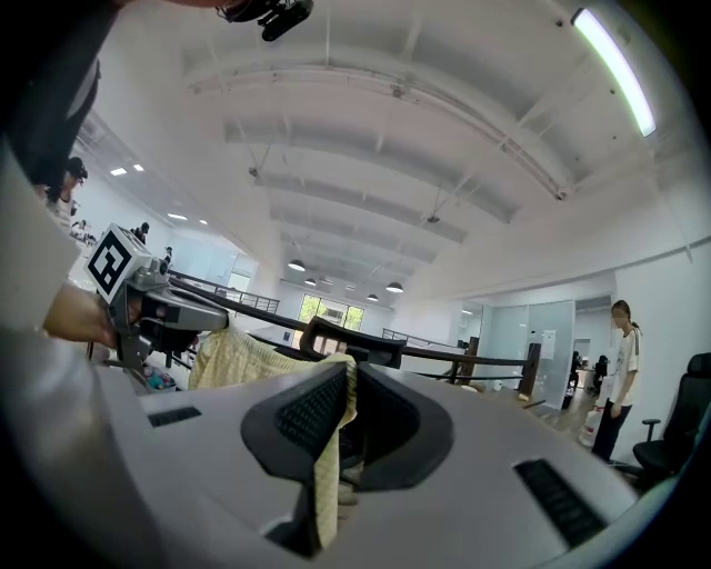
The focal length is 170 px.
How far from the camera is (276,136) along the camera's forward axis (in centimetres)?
226.2

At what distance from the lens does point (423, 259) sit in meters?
5.427

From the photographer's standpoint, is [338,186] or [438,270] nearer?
[338,186]

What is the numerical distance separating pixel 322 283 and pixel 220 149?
6110mm

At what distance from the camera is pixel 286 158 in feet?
9.261

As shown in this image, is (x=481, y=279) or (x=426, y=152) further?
(x=481, y=279)

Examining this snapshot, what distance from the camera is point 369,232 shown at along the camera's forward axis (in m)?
5.272

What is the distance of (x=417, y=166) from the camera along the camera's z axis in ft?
8.002

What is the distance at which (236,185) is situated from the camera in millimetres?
3208

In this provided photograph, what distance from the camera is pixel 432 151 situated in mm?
2074

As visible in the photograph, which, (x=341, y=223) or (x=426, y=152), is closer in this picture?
(x=426, y=152)

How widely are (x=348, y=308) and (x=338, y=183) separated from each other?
17.639 ft

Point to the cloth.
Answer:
(331,445)

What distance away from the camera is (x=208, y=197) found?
2691 mm

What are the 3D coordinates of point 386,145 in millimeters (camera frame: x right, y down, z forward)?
(488, -2189, 2218)

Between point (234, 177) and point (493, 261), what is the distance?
611.7 centimetres

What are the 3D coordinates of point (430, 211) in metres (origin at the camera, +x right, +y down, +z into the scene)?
(1.742, -1.635, 3.540)

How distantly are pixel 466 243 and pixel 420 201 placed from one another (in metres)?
1.839
